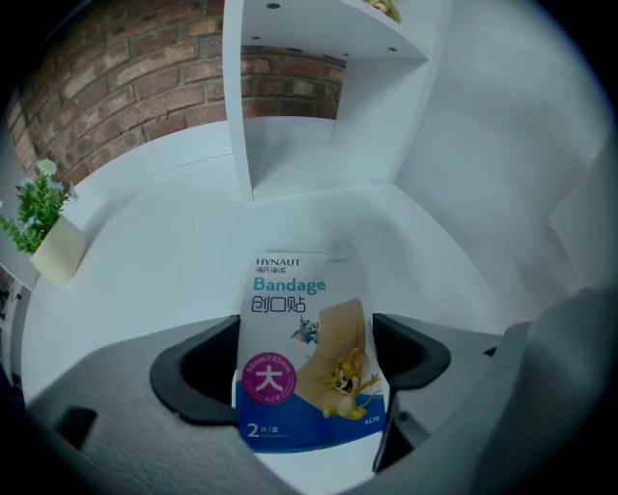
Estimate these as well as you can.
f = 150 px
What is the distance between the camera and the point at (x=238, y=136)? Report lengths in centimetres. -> 12.3
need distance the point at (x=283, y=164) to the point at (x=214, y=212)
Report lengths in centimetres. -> 14.6
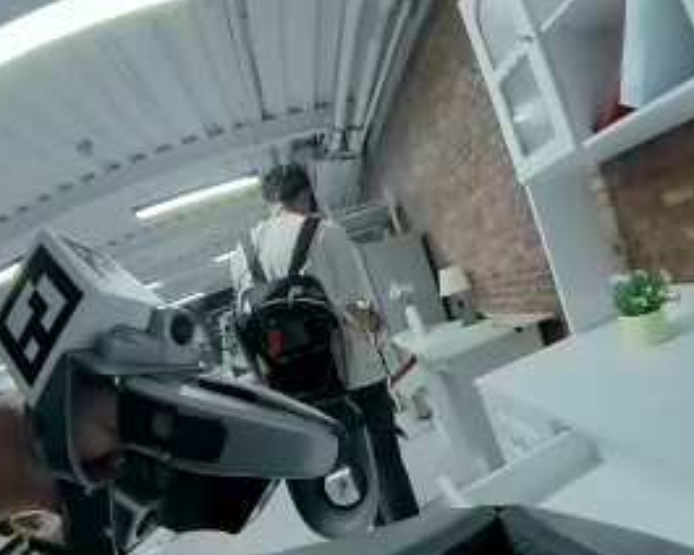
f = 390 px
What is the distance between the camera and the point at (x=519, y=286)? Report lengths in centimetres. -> 197.0
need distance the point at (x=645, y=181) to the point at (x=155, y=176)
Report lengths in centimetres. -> 390.5
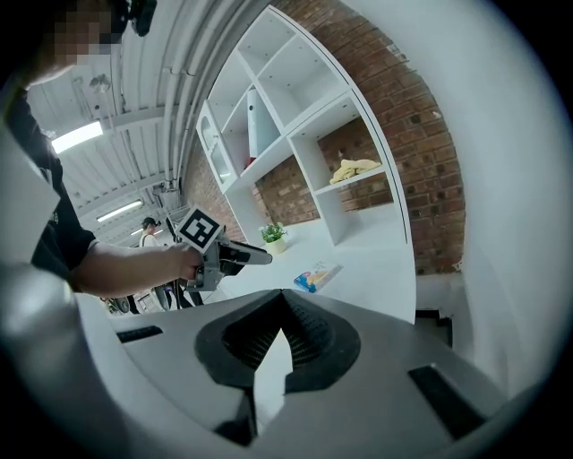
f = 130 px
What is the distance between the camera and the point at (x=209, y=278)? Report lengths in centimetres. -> 22.7
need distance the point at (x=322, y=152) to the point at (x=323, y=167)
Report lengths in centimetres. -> 17.1
